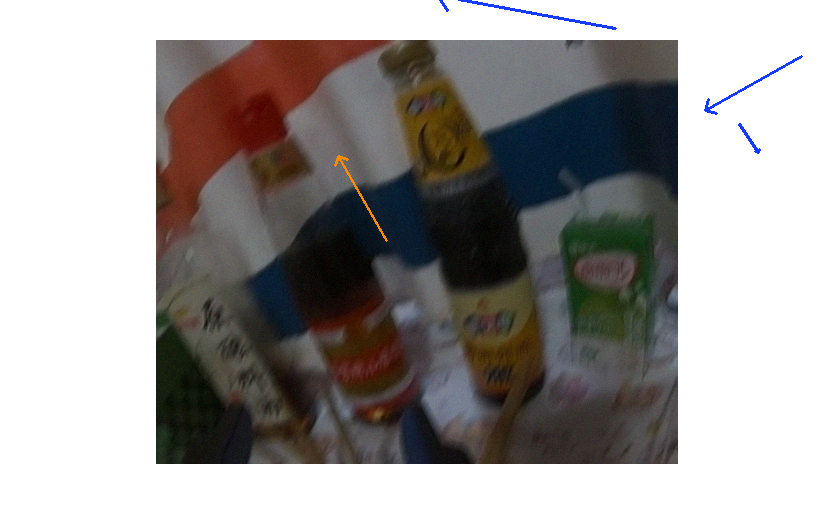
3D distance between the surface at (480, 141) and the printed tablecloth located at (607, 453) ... 250 millimeters
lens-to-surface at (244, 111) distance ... 209 millimeters
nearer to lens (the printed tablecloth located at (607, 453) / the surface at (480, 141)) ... the surface at (480, 141)
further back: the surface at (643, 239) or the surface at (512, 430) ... the surface at (512, 430)
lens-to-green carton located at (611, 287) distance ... 235 millimeters
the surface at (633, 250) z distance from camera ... 215 millimeters
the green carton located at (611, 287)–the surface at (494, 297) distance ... 89 millimeters
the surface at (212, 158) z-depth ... 235 millimeters
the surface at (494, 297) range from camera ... 224 millimeters
